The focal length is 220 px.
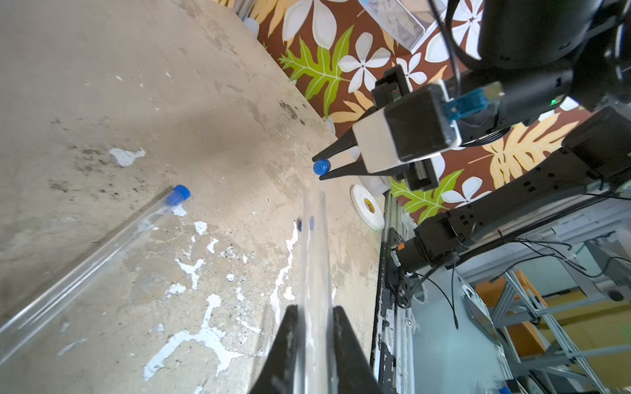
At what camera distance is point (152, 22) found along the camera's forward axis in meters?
0.36

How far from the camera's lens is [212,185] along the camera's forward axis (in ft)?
0.91

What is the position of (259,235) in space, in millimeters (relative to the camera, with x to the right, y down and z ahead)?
(-71, 50, 288)

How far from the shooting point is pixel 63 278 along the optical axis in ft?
0.50

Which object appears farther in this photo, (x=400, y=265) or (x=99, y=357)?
(x=400, y=265)

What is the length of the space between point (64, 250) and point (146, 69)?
9.74 inches

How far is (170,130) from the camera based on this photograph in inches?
10.82

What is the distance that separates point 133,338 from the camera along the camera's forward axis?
161 mm

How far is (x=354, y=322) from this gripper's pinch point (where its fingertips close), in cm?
27.2

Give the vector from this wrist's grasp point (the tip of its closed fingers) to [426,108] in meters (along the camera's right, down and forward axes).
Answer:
(0.054, -0.089, 0.011)

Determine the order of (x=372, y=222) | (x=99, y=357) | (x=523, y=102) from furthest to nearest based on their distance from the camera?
(x=372, y=222) → (x=523, y=102) → (x=99, y=357)

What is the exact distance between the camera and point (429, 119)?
0.352 feet

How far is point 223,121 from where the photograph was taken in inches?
13.96

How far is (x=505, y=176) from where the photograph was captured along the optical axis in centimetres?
63.6

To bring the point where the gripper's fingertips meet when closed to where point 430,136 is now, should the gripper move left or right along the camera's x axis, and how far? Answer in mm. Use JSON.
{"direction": "right", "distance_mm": 57}

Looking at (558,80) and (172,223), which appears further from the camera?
(172,223)

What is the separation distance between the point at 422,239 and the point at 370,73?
1.547 ft

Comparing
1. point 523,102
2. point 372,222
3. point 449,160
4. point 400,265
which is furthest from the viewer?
point 449,160

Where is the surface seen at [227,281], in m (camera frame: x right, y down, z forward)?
(-0.090, 0.085, 0.230)

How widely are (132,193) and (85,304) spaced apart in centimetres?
9.3

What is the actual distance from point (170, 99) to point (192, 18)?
10.77 inches

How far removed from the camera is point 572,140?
13.06 inches

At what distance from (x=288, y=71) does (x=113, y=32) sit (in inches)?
20.28

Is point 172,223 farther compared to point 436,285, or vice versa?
point 436,285

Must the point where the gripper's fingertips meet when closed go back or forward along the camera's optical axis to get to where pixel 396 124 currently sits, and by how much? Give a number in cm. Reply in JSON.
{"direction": "forward", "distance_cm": 2.1}

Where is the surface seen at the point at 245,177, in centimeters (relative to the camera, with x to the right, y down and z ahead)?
(-10.0, -2.3, 32.5)

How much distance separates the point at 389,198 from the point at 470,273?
0.44m
